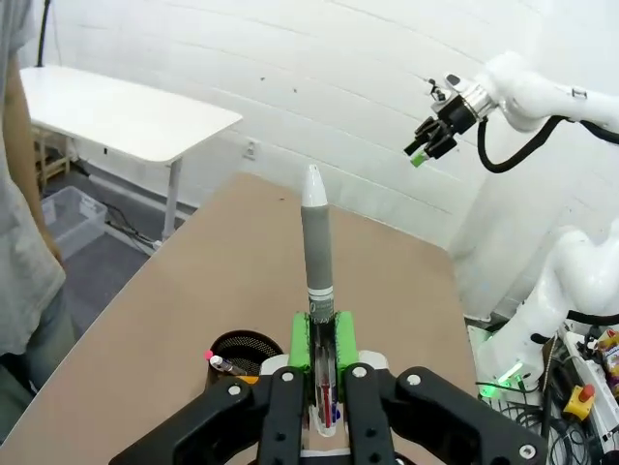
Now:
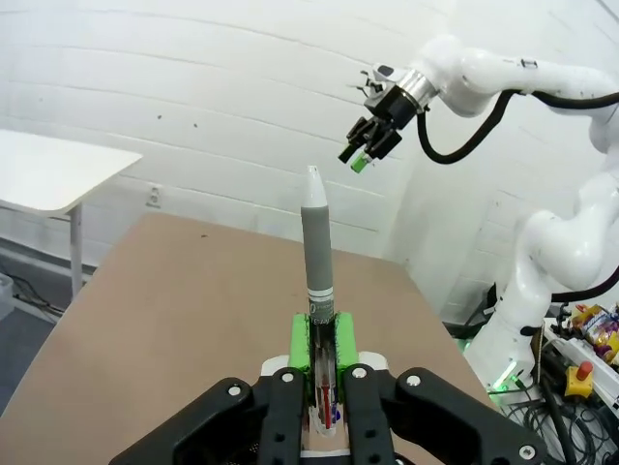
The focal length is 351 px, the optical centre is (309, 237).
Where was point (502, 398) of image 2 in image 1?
[503, 393]
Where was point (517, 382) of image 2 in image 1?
[520, 383]
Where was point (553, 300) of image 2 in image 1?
[569, 317]
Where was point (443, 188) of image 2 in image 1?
[520, 185]
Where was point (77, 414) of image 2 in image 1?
[158, 314]
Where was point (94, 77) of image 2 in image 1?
[202, 36]
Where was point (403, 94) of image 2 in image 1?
[465, 104]
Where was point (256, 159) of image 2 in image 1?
[348, 129]
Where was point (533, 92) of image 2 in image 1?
[580, 121]
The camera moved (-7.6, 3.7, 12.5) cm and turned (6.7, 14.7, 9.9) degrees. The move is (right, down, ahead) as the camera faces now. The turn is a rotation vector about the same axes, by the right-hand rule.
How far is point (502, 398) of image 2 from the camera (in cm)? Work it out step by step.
Same point in image 1: (503, 393)
Lens distortion: too large to triangulate
Estimated depth ≈ 61.1 cm
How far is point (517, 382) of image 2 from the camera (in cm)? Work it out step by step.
Same point in image 1: (520, 383)
Lens distortion: too large to triangulate
Estimated depth ≈ 62.5 cm
